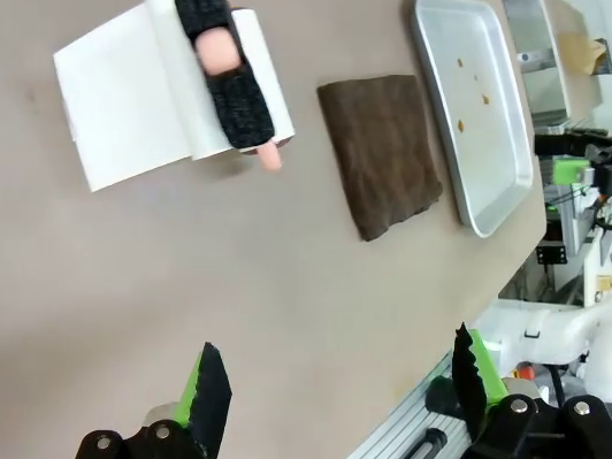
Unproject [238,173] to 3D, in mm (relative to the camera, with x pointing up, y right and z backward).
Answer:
(46, -55, -336)

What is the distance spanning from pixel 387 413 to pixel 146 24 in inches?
18.56

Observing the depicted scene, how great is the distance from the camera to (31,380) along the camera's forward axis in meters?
0.223

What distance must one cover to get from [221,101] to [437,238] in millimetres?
435

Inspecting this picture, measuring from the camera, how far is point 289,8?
0.372m

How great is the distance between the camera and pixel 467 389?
11.3cm

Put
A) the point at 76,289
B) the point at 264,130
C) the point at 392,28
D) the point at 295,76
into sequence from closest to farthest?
the point at 264,130, the point at 76,289, the point at 295,76, the point at 392,28

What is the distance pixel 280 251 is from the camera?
364mm

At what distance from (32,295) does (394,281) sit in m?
0.371

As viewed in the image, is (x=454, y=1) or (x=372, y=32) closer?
(x=372, y=32)

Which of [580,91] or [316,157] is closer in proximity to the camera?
[316,157]

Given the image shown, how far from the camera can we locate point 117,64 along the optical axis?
0.747 ft

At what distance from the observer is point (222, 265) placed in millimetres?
326

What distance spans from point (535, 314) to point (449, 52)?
1.889 feet

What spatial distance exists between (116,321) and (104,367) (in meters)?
0.035

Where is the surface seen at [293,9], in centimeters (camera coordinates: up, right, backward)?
(21.9, -1.4, -37.6)

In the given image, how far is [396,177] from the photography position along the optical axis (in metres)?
0.455

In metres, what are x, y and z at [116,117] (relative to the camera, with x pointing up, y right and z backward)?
(0.071, -0.120, -0.238)

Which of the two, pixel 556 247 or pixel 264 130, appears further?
pixel 556 247

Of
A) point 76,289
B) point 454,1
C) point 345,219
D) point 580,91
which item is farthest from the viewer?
point 580,91

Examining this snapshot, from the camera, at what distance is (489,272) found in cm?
64.8

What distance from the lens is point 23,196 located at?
0.226 m

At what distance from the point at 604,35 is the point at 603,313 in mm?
2951
